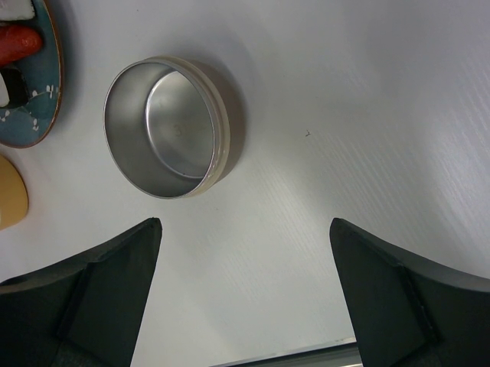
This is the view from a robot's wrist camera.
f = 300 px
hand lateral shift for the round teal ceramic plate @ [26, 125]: 26.1 cm left
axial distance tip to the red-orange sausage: 22.4 cm
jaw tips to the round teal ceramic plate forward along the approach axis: 20.3 cm
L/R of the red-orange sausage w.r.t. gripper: Left
